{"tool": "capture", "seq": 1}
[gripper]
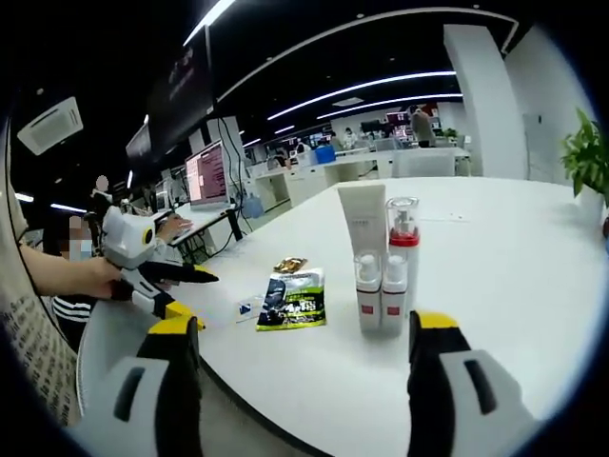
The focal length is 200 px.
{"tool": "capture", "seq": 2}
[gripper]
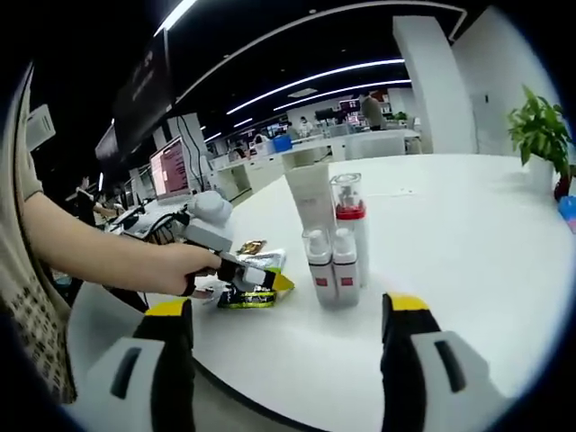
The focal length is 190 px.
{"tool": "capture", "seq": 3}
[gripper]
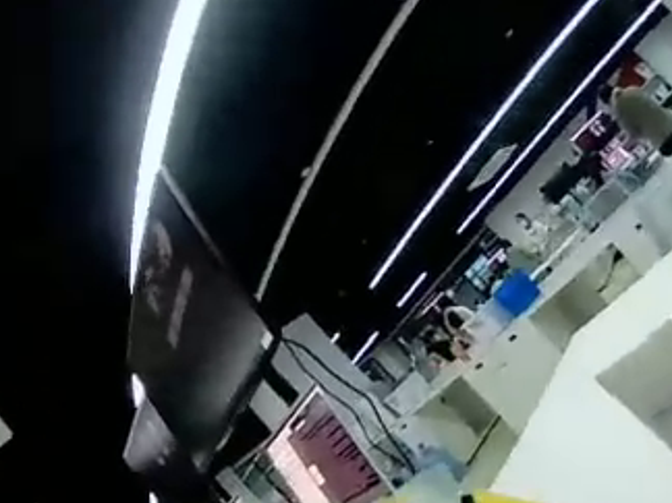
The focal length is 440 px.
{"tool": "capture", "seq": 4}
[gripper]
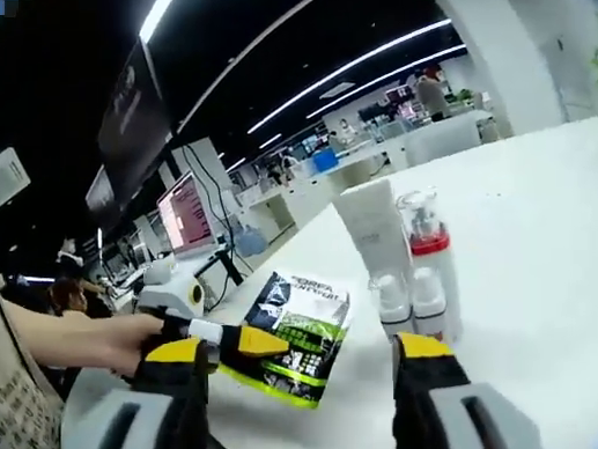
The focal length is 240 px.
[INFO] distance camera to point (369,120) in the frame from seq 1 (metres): 4.720
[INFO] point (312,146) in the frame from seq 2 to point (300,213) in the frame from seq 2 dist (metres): 2.690
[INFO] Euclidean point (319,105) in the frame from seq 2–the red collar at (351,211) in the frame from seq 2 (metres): 5.828
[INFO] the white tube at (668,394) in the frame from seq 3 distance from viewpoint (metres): 0.181
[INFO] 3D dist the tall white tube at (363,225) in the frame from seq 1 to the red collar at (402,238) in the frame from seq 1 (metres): 0.052
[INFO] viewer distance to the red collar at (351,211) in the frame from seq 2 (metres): 0.220
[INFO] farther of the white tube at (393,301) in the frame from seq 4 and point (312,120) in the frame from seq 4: point (312,120) in the frame from seq 4
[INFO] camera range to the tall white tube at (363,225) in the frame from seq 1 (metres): 0.238
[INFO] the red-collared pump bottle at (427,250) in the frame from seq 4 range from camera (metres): 0.187
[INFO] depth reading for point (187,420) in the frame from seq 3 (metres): 0.868
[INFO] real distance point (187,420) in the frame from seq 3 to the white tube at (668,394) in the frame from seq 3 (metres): 0.907
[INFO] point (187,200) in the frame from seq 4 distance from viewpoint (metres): 0.685
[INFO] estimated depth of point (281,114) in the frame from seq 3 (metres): 2.859
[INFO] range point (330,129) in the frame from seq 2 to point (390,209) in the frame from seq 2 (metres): 3.626
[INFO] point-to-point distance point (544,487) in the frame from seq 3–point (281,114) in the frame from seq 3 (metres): 2.754
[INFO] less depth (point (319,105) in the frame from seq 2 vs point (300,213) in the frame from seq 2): point (300,213) in the frame from seq 2
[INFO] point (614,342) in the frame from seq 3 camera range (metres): 0.769
